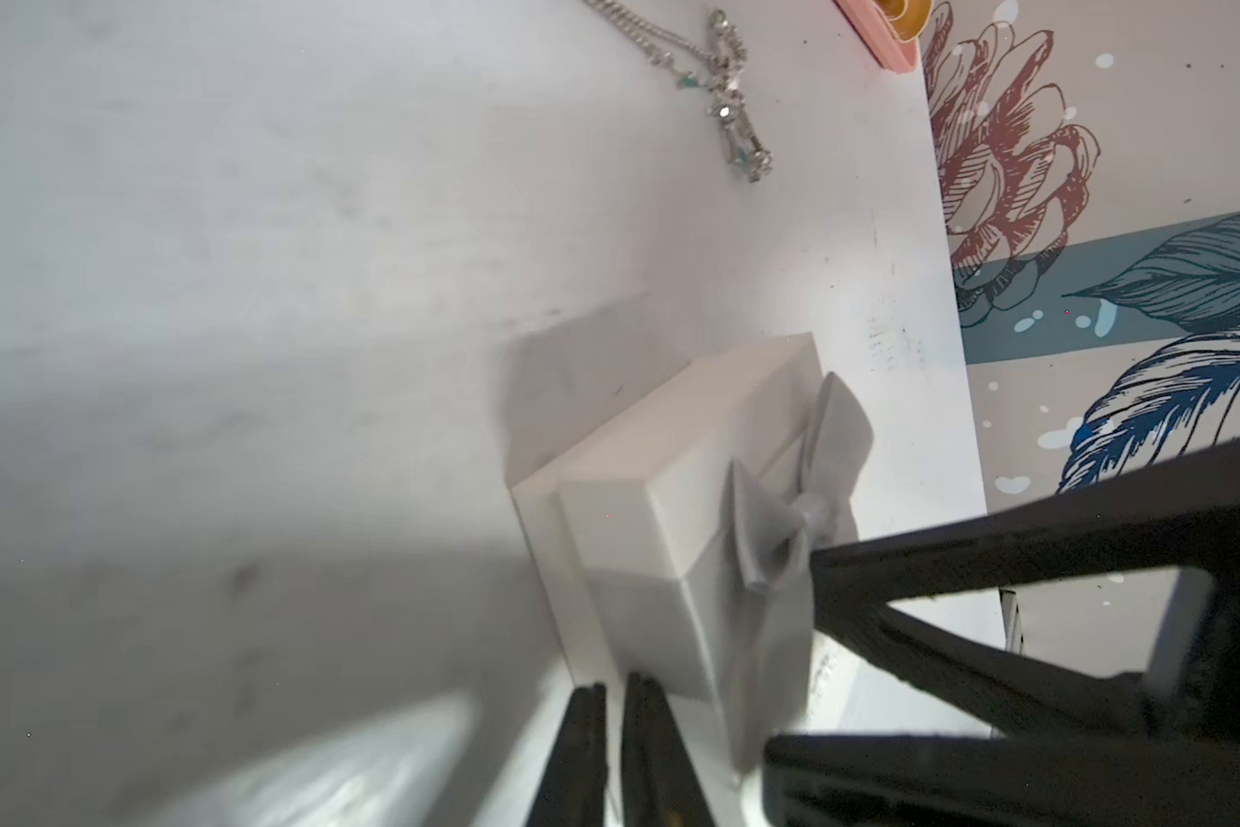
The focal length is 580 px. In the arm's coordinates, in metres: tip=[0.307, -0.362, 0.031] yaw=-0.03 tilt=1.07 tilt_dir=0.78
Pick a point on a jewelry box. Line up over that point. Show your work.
Jewelry box: at (631, 536)
Where the gripper would land: (614, 707)
Offset right in the picture ≈ -0.010 m, after correcting for the viewing angle (in raw pixels, the point is right of the landing spot)
Offset up in the picture ≈ 0.026 m
Picture right, in the arm's axes = (cos(yaw), sin(yaw)) = (cos(-0.03), sin(-0.03)) = (1.000, -0.030)
Picture up, in the arm's axes = (-sin(yaw), cos(yaw)) = (0.030, 1.000)
Move = offset right * picture right + offset up * picture up = -0.010 * (1.000, -0.030) + 0.026 * (0.030, 1.000) = (-0.009, 0.026) m
Target = tip + move = (0.307, -0.362) + (-0.009, 0.026) = (0.298, -0.336) m
Distance to move = sqrt((-0.009)^2 + 0.026^2) = 0.028 m
Lined up to begin with (within 0.02 m)? 0.028 >= 0.02, so no
